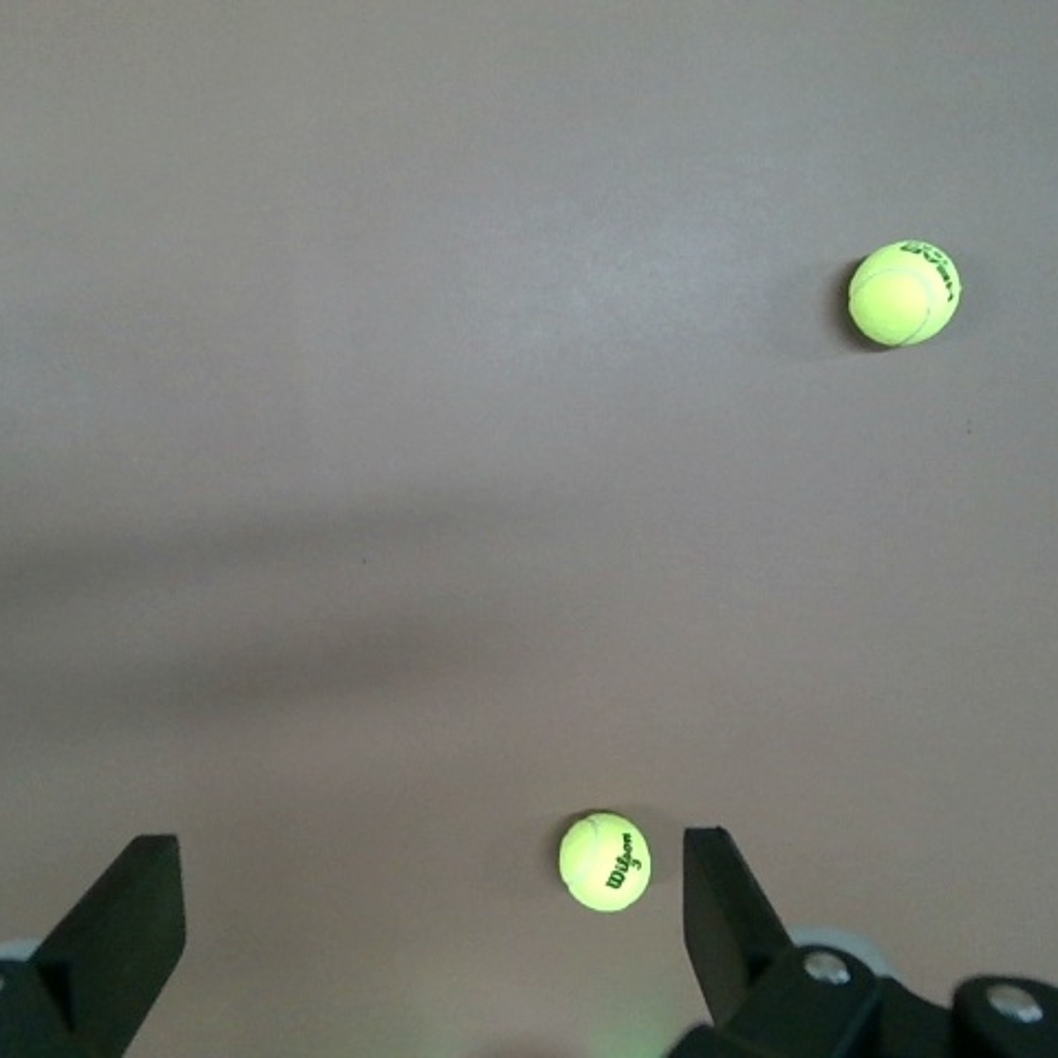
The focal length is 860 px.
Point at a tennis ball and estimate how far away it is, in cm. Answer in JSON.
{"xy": [904, 292], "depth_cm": 54.7}
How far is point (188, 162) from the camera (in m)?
0.59
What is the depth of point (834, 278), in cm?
59.6
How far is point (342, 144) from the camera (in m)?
0.58
